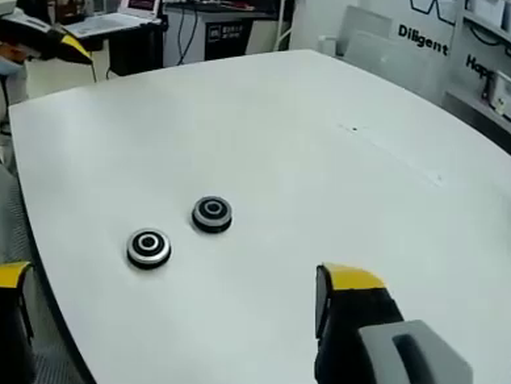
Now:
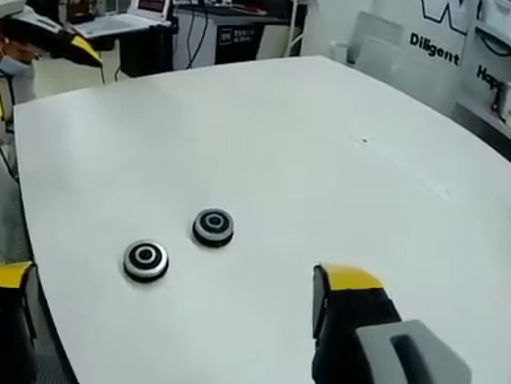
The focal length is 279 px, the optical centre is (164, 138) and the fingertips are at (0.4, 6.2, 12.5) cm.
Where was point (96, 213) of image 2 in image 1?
[96, 206]
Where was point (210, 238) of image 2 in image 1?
[210, 224]
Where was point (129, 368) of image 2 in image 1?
[137, 355]
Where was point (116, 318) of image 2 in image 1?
[122, 306]
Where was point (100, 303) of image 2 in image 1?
[105, 290]
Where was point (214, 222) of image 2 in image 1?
[213, 209]
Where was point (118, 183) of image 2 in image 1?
[116, 176]
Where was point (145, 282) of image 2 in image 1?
[148, 268]
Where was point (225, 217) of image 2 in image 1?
[223, 204]
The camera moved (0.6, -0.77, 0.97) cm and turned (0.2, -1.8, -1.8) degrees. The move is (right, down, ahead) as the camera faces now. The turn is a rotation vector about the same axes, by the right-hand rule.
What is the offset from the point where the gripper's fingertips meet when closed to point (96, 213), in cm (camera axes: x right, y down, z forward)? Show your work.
In image 1: (96, 206)
Lens distortion: small
Corrected for the turn = (96, 206) rotated by (-0.2, 1.8, 1.8) degrees = (103, 205)
Shift in y = 205 − 213 = -8 px, too small to triangulate
Estimated depth ≈ 31.5 cm
Right of the camera ≈ -8.0 cm
Down from the camera ≈ 8.9 cm
Offset = (right, down, depth) − fingertips = (-8.0, 8.9, 31.5) − (0.4, 6.2, 12.5) = (-8.4, 2.7, 19.0) cm
Between the fingers? no
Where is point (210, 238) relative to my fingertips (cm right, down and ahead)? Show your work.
In image 1: (210, 224)
Lens distortion: too large to triangulate
Estimated depth ≈ 26.9 cm
Right of the camera ≈ 4.7 cm
Down from the camera ≈ 10.2 cm
Offset = (right, down, depth) − fingertips = (4.7, 10.2, 26.9) − (0.4, 6.2, 12.5) = (4.3, 4.0, 14.4) cm
Between the fingers? no
